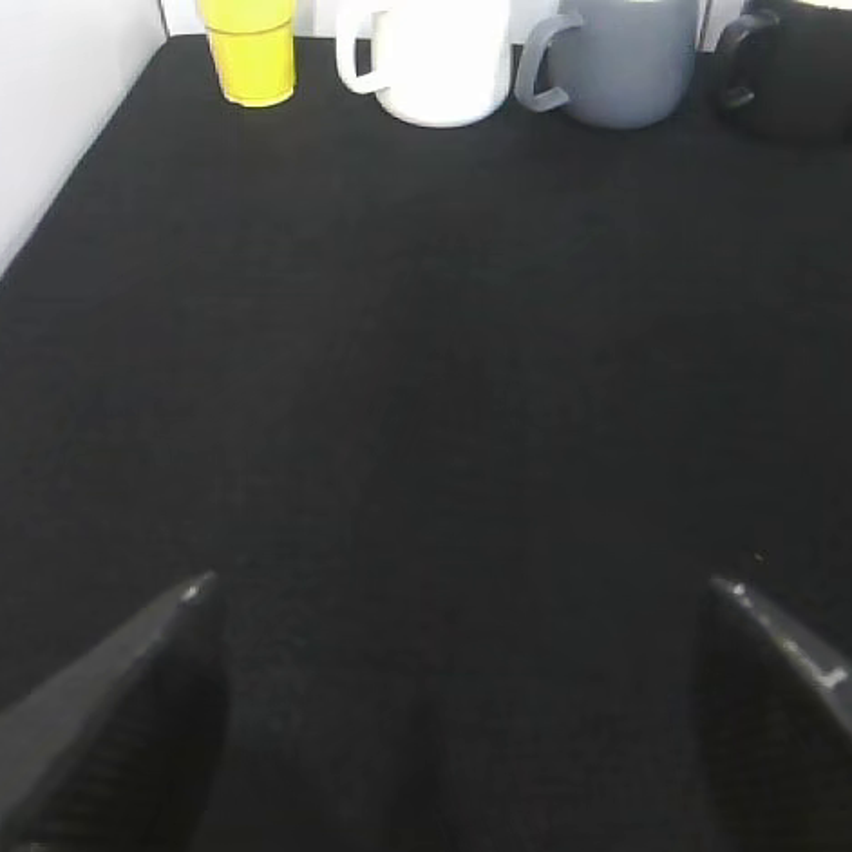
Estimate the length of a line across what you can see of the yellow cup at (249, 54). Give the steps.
True size ≈ 4.8 cm
Edges: (212, 54), (293, 54)
Apparent size = 293 - 212 = 81 px
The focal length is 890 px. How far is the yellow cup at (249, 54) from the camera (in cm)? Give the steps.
Depth = focal length * true size / apparent size = 890 * 4.8 / 81 = 52.7 cm
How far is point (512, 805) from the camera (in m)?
0.26
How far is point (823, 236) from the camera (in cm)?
44.7
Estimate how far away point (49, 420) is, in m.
0.37
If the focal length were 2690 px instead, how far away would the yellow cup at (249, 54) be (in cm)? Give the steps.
Depth = focal length * true size / apparent size = 2690 * 4.8 / 81 = 159.4 cm
